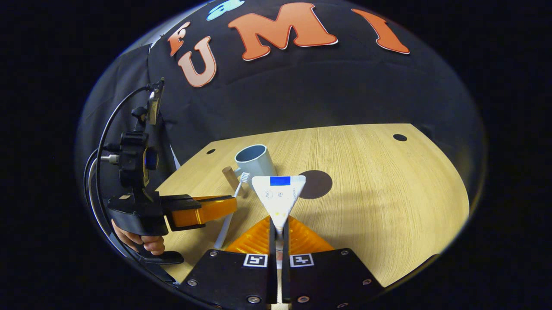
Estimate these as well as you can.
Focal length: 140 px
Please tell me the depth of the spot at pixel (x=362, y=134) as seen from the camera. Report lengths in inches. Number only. 15.8
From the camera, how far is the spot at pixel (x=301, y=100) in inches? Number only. 18.2
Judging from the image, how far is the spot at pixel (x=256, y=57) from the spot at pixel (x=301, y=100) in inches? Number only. 10.4
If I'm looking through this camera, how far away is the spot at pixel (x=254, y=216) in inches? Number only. 10.0
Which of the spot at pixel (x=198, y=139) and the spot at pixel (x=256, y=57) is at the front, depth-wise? spot at pixel (x=256, y=57)
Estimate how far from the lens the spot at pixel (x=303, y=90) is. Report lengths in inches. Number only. 16.8
